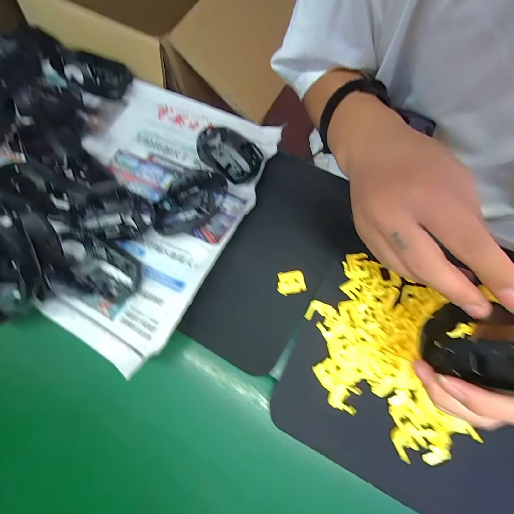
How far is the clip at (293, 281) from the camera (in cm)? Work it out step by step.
Opposite edges: (276, 288), (307, 288)
Actual size ≈ 3.9 cm
Apparent size = 307 - 276 = 31 px
Focal length ≈ 240 px
Distance = focal length * actual size / apparent size = 240 * 3.9 / 31 = 30.2 cm
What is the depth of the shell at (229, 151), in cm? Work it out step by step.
Opposite edges: (200, 132), (258, 173)
Actual size ≈ 10.5 cm
Apparent size = sqrt((258 - 200)^2 + (173 - 132)^2) = 71 px
Distance = focal length * actual size / apparent size = 240 * 10.5 / 71 = 35.5 cm
